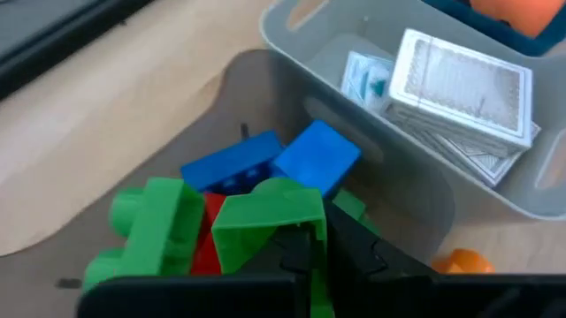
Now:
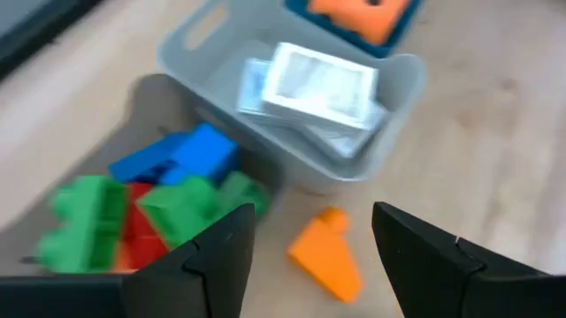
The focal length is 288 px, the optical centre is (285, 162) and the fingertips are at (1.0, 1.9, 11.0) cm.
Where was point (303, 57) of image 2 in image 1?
[433, 48]
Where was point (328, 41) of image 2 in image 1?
[457, 31]
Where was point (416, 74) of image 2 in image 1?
out of view
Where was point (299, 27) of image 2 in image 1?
[413, 17]
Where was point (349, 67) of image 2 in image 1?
[498, 64]
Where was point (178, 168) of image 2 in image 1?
[283, 175]
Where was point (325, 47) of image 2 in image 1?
[455, 39]
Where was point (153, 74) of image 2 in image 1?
[253, 50]
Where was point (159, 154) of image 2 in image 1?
[246, 156]
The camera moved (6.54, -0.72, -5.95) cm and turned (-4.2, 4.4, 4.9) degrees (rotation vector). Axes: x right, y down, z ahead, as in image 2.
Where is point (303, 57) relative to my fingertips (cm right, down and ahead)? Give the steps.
In image 1: (433, 48)
Lens distortion: small
Without the rotation = (433, 48) rotated by (4.2, -4.4, -4.9) degrees = (399, 16)
Shift in x = 399 - 303 = 96 px
Pixels from centre = 399 - 285 = 114 px
Depth = (focal length * move right - pixels from centre * move ahead) / shift = (288 * 6.54 - 114 * (-5.95)) / 96 = (1883.52 - (-678.3)) / 96 = 2561.82 / 96 = 26.7 cm
Right of the camera = (x - centre x) * depth / focal length = (303 - 285) * 26.7 / 288 = 1.7 cm
Down from the camera = (y - centre y) * depth / focal length = (57 - 162) * 26.7 / 288 = -9.7 cm
From the fingertips = (right, down, depth) - fingertips = (1.7, -9.7, 26.7) - (1.0, 1.9, 11.0) = (0.7, -11.6, 15.7) cm
Is that point where the fingertips would close? no
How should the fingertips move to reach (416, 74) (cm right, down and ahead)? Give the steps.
In image 1: out of view, so can't triangulate
Depth by eye ~ 24.3 cm
Right of the camera = (x - centre x) * depth / focal length = (416 - 285) * 24.3 / 288 = 11.1 cm
Down from the camera = (y - centre y) * depth / focal length = (74 - 162) * 24.3 / 288 = -7.4 cm
From the fingertips = (right, down, depth) - fingertips = (11.1, -7.4, 24.3) - (1.0, 1.9, 11.0) = (10.1, -9.3, 13.3) cm
Is that point where the fingertips would close? no
